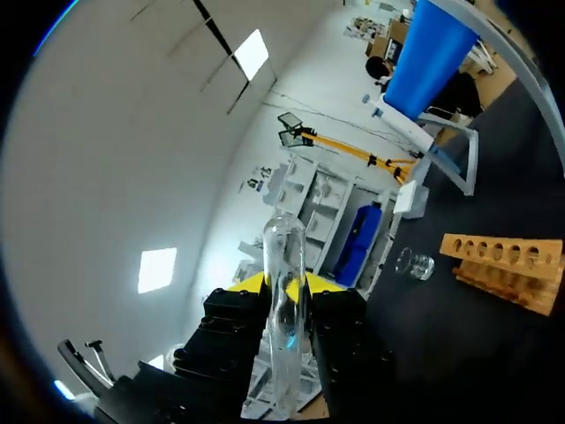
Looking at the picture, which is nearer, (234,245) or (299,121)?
(299,121)

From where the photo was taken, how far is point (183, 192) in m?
1.987

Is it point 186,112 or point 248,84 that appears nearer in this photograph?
point 186,112

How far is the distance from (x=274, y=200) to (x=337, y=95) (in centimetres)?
190.4

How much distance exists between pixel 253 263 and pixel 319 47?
4016 mm

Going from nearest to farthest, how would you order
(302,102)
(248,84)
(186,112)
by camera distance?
(186,112) → (248,84) → (302,102)

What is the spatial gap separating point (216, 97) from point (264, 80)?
1.087 m

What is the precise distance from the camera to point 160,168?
1531mm

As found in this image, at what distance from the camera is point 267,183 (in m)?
2.569

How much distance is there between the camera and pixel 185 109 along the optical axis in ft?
4.930

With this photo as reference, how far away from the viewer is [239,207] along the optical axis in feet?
8.606

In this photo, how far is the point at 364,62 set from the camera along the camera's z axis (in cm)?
242.5

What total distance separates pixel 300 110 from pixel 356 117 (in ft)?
2.739

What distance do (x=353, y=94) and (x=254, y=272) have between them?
115.08 inches

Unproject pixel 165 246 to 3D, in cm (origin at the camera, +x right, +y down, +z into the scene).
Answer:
(-151.8, 51.2, 195.2)

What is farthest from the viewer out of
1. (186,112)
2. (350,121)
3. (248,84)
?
(350,121)

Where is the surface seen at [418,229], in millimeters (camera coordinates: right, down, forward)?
(412, 71, 469)

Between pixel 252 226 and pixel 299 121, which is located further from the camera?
pixel 252 226

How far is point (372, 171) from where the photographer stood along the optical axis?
7.365ft

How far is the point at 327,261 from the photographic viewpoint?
230.1 centimetres

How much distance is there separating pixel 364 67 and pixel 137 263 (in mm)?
4455

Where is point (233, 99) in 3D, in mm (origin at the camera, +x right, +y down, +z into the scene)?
(-690, -1397, 2087)

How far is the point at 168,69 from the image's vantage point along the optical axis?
104.6 cm
